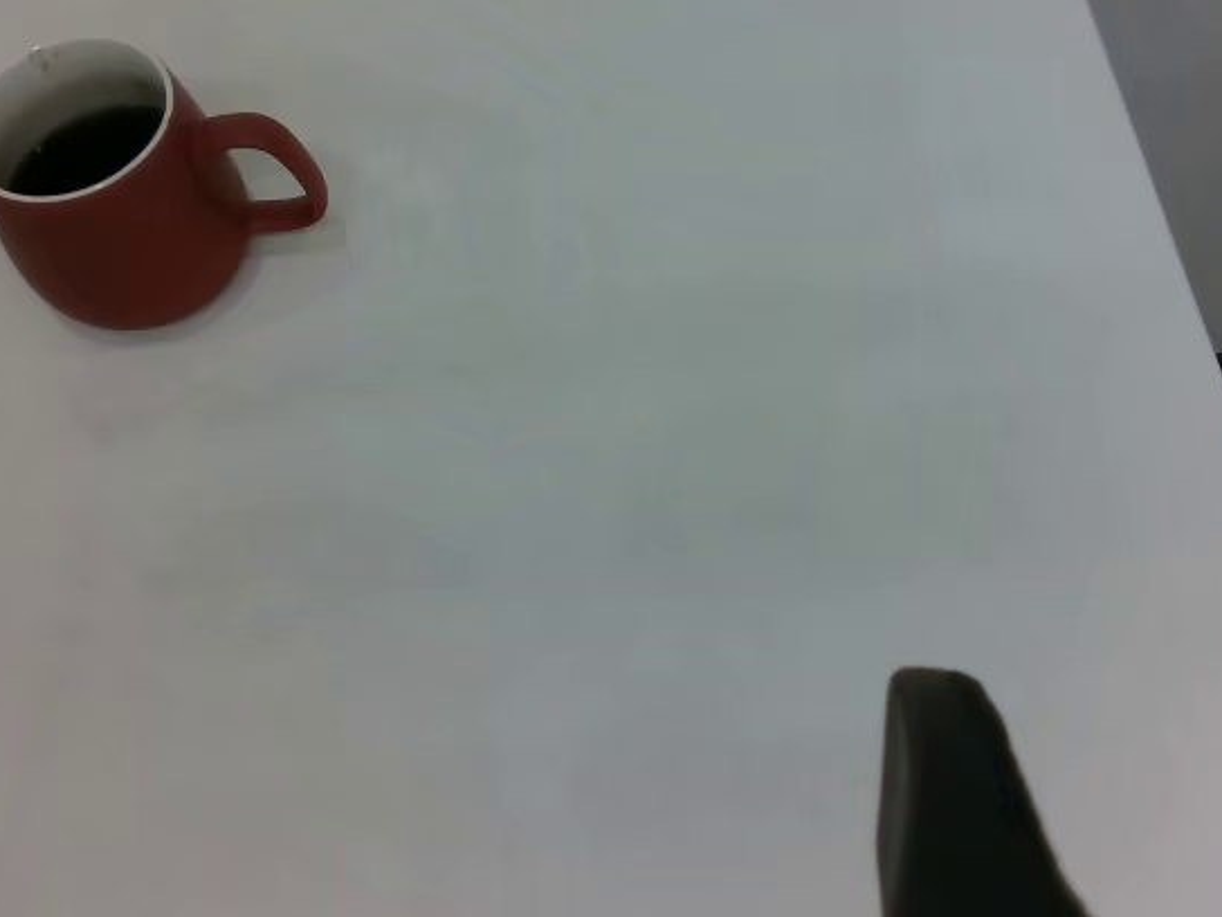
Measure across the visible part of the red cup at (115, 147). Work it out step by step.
Real size ≈ 11.9 cm
Edges: (40, 47), (221, 288)
Apparent size = sqrt((221 - 40)^2 + (288 - 47)^2) = 301 px
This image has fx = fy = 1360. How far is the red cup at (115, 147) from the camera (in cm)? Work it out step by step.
Depth = focal length * real size / apparent size = 1360 * 11.9 / 301 = 53.8 cm
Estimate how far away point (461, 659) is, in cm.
49.6
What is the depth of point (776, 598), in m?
0.505
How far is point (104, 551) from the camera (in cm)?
51.9
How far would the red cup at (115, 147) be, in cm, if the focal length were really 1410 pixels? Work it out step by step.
Depth = focal length * real size / apparent size = 1410 * 11.9 / 301 = 55.7 cm
